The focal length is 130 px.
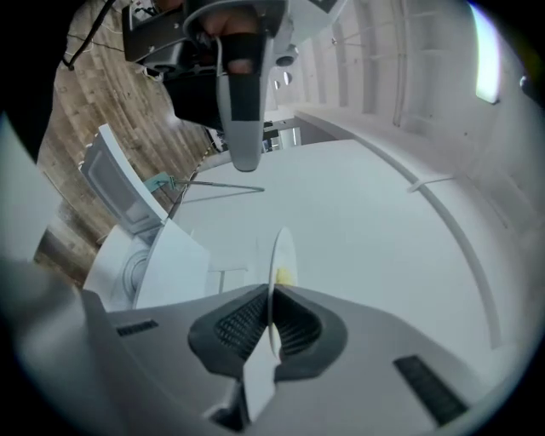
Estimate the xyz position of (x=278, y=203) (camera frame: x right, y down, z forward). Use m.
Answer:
(0.035, -0.096, 0.787)

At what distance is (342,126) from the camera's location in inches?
59.18

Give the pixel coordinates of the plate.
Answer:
[281, 251]

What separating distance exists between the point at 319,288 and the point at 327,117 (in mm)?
2895

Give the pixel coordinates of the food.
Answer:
[285, 277]

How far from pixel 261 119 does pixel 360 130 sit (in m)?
2.022

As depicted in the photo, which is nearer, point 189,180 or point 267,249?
point 267,249

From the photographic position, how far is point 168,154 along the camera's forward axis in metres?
1.101

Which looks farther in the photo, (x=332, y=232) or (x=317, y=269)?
(x=332, y=232)

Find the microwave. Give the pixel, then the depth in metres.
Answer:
(166,260), 0.320 metres

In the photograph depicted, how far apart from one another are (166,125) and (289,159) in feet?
4.910

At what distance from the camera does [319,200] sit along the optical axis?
0.732m

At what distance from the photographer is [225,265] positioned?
1.886 ft

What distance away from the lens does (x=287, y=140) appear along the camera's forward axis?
4293 mm

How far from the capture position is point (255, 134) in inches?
3.57

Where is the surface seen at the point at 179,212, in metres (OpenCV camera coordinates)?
(-0.814, -0.053, 0.975)

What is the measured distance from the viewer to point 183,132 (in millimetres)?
1349

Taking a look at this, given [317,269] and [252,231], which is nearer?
[317,269]

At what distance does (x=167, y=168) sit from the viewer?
108.8cm

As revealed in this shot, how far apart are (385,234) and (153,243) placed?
0.921 metres
